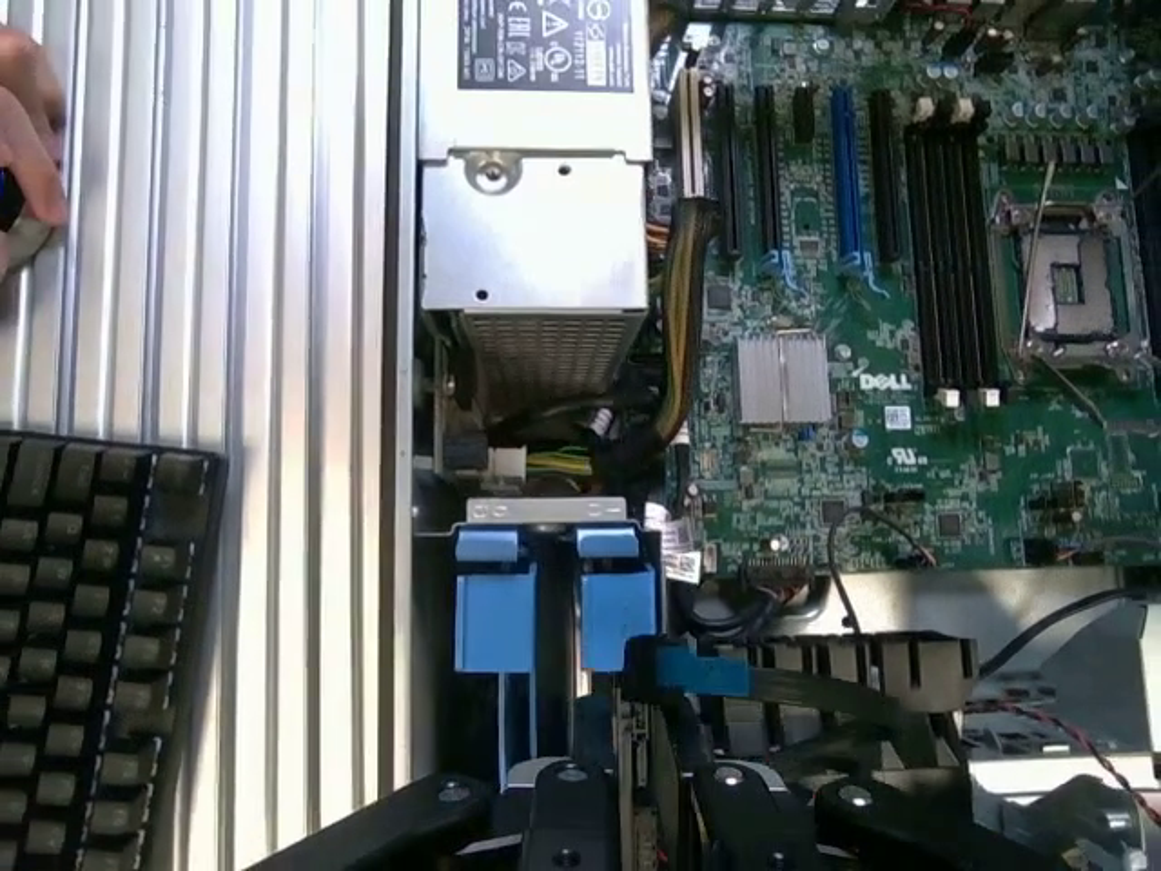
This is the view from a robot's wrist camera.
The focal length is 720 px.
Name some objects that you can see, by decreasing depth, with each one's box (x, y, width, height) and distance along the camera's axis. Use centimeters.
1. green motherboard: [688, 16, 473, 556], 35.1 cm
2. silver heat sink: [737, 330, 96, 96], 33.7 cm
3. black keyboard: [0, 432, 225, 439], 30.3 cm

